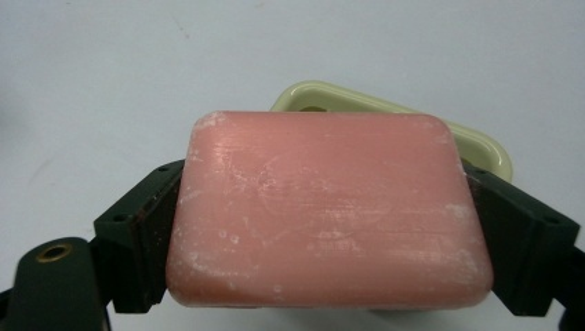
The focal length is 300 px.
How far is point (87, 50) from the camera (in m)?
0.267
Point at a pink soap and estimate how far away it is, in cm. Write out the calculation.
Position in the image: (326, 218)
Edge pixels: (176, 207), (474, 212)
Span in the image = √((474 - 176)² + (212 - 207)²) = 298 px
Real span ≈ 7.0 cm
Depth = focal length × real span / span in the image = 300 × 7.0 / 298 = 7.0 cm
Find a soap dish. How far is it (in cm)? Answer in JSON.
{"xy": [313, 95], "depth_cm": 17.3}
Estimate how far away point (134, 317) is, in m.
0.152
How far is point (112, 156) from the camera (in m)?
0.205
